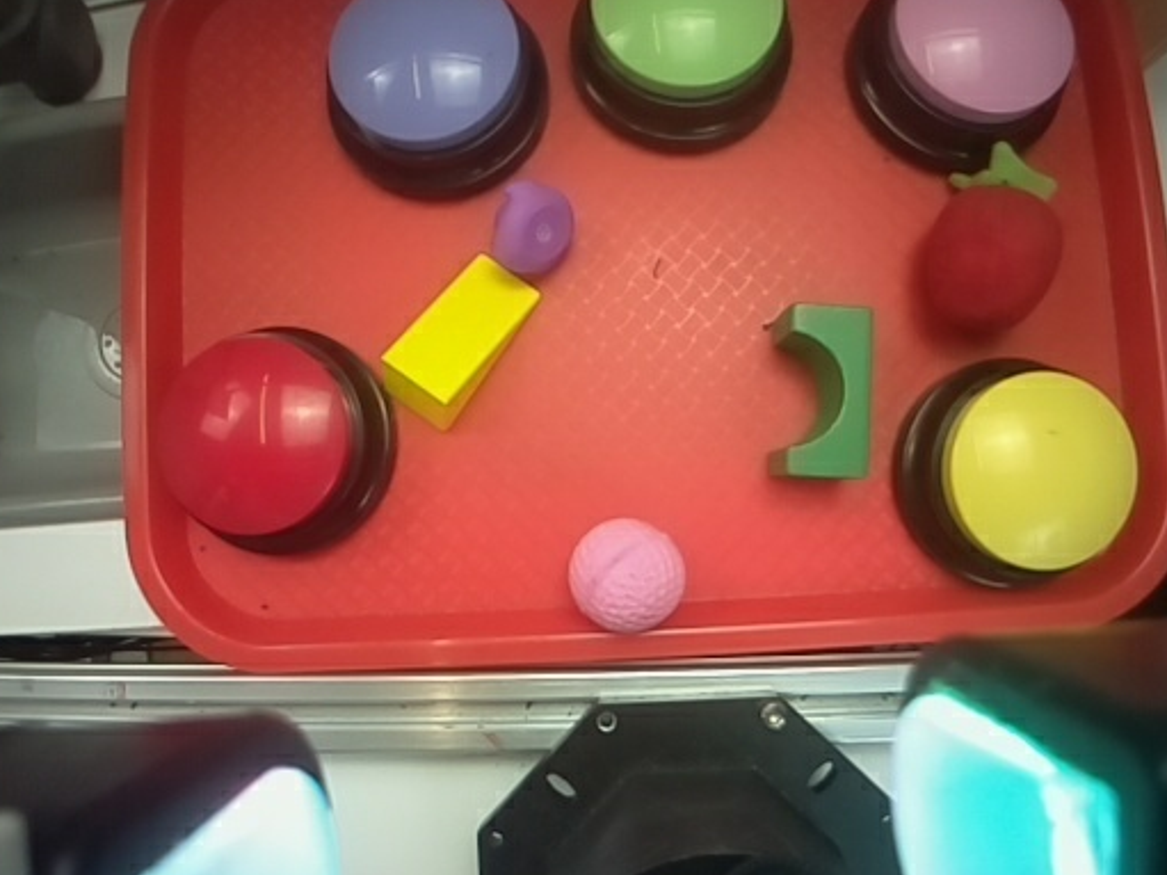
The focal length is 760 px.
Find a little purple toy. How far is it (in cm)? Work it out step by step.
Pixel: (535, 222)
Endpoints: (520, 275), (547, 185)
Span in the image = sqrt((547 - 520)^2 + (275 - 185)^2) = 94 px
True span: about 3.5 cm
Distance = focal length * true span / span in the image = 760 * 3.5 / 94 = 28.3 cm
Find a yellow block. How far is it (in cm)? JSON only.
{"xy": [462, 339], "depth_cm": 28.7}
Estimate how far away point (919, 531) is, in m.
0.30
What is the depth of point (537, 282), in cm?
30.2
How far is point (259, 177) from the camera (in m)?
0.30
